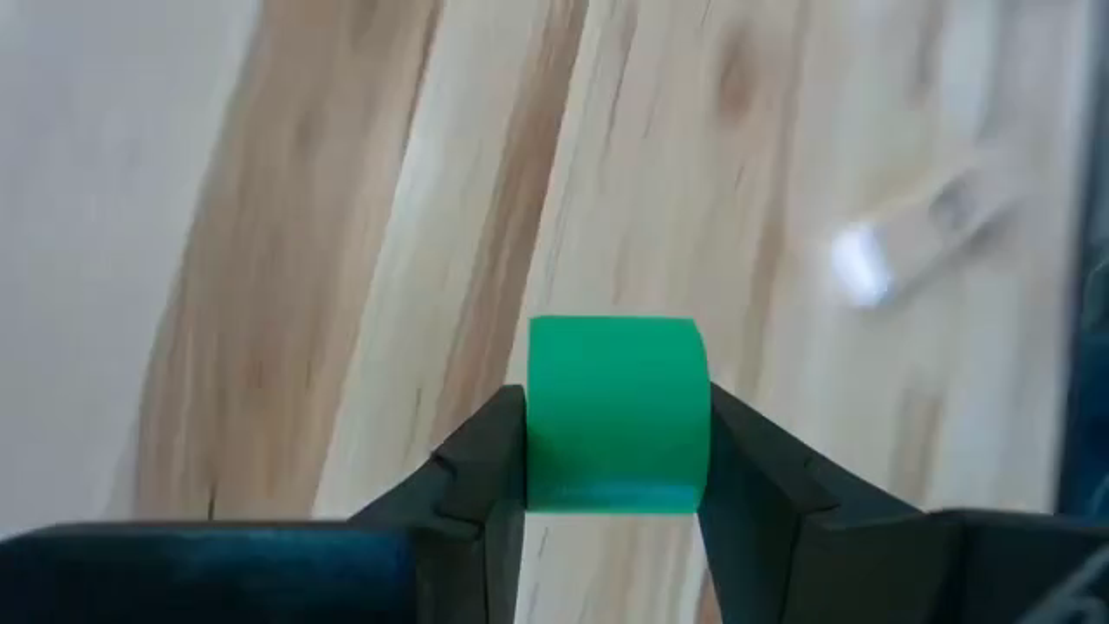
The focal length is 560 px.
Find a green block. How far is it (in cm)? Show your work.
Position in the image: (617, 366)
Opposite edges: (618, 318), (618, 512)
Apparent span = 512 − 318 = 194 px
Physical span ≈ 3.4 cm
Depth = focal length × physical span ÷ apparent span = 560 × 3.4 ÷ 194 = 9.8 cm
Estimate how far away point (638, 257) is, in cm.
18.9
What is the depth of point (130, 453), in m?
0.129
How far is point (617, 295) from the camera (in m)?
0.185
